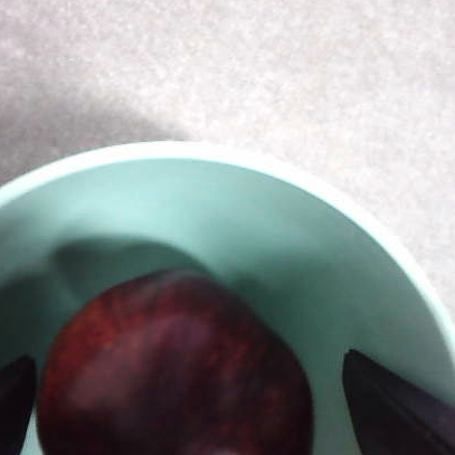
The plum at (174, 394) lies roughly 28 millimetres from the fingertips.
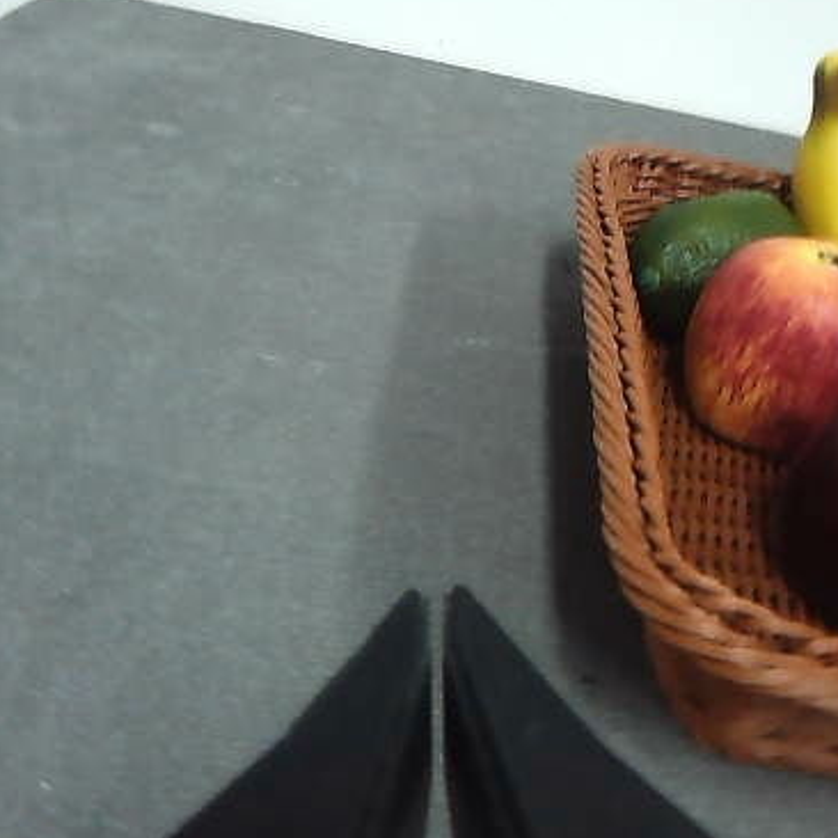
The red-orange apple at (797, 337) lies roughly 233 millimetres from the fingertips.
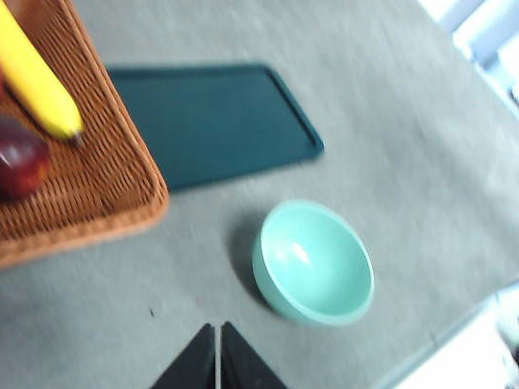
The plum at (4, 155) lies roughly 248 millimetres from the fingertips.
